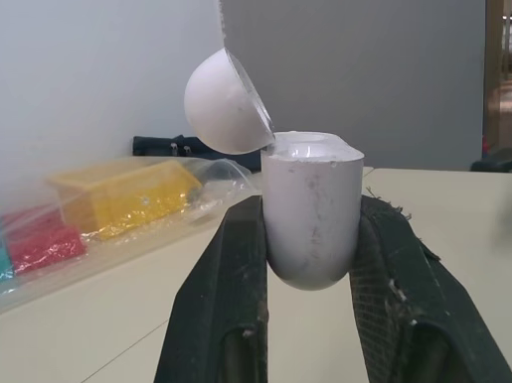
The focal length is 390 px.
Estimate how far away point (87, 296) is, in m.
0.37
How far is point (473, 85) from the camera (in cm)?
86.0
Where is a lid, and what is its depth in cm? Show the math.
Position in the image: (227, 114)
Edges: (200, 65), (247, 152)
Apparent size = √((247 − 200)² + (152 − 65)²) = 99 px
Physical size ≈ 2.0 cm
Distance = focal length × physical size ÷ apparent size = 390 × 2.0 ÷ 99 = 7.9 cm
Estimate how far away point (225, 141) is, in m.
0.08
